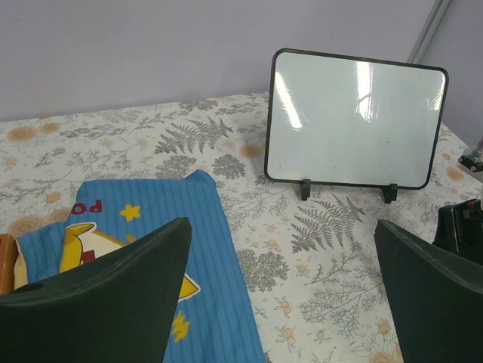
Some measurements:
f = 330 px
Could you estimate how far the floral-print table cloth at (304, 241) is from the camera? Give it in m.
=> Around 0.503 meters.
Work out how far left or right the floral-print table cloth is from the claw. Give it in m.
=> Right 0.026 meters.
